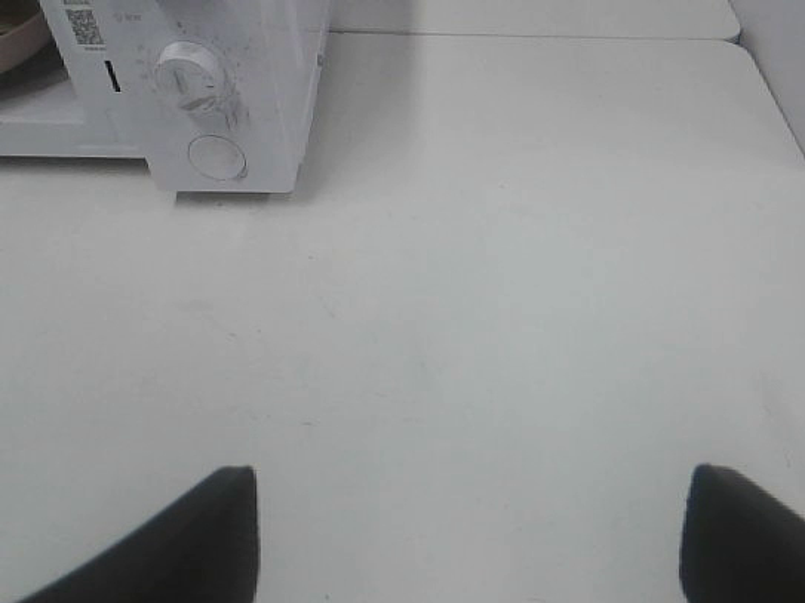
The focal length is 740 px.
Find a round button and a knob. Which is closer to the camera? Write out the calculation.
Round button: at (217, 156), depth ≈ 48.5 cm
Knob: at (187, 76), depth ≈ 42.3 cm
Depths: 42.3 < 48.5
Closer to the camera: knob
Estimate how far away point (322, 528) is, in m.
0.37
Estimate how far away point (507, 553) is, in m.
0.36
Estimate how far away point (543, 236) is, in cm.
51.1
